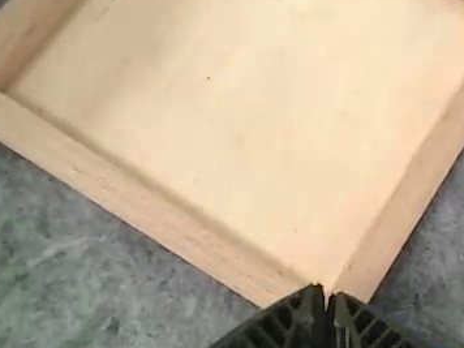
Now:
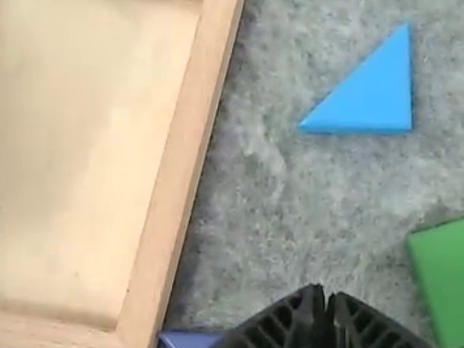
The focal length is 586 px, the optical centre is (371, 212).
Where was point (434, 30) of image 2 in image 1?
out of view
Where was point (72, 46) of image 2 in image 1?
[361, 14]
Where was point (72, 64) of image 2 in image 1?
[356, 31]
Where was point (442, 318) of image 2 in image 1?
out of view
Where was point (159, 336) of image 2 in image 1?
hidden
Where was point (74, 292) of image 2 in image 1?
[286, 246]
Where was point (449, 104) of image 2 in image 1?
out of view
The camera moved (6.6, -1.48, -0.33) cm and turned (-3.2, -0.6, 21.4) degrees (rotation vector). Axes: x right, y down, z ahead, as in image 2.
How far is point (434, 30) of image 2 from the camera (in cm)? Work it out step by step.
Match in image 1: out of view, so can't triangulate
Estimated depth ≈ 19.2 cm
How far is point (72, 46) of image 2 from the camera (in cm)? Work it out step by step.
Match in image 1: (361, 14)
Lens distortion: small
Without the rotation = (361, 14) rotated by (3.2, 0.6, -21.4) degrees = (288, -6)
Disparity in x = 288 − 72 = 216 px
Pixels from centre = 288 − 371 = -83 px
Depth = (focal length × move right − pixels from centre × move ahead) ÷ disparity = (586 × 6.6 − (-83) × (-0.33)) ÷ 216 = (3867.6 − 27.39) ÷ 216 = 3840.21 ÷ 216 = 17.8 cm
